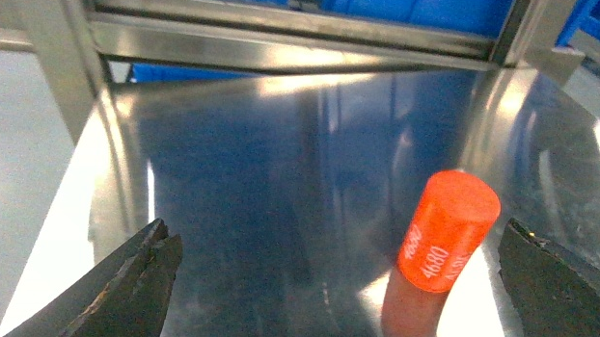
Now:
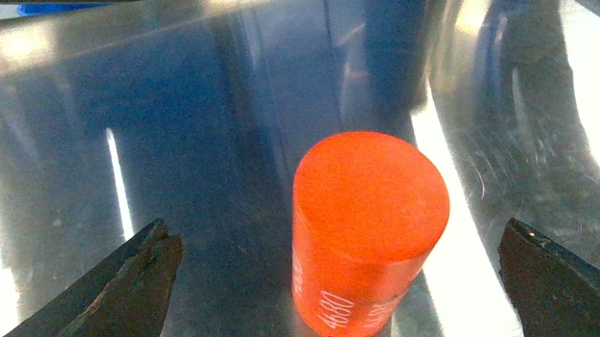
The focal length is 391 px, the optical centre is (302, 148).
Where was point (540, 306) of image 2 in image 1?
on the gripper
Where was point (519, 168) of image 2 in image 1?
[534, 216]
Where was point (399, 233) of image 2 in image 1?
[471, 213]
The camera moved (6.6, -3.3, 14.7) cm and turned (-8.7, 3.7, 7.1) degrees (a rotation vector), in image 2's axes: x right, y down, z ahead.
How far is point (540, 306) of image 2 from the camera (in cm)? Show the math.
Same point in image 1: it moves with the camera, so can't triangulate
Depth by eye ≈ 8.6 cm
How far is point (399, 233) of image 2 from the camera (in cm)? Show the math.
Same point in image 1: (471, 213)
Lens distortion: small
Without the rotation = (471, 213) rotated by (8.7, -3.7, -7.1) degrees = (443, 133)
Shift in y = 133 - 233 = -100 px
Pixels from centre = 133 - 148 = -15 px
Depth = (focal length * move down - pixels from centre * move ahead) / shift = (391 * (-3.3) - (-15) * 14.7) / (-100) = (-1290.3 - (-220.5)) / (-100) = -1069.8 / (-100) = 10.7 cm
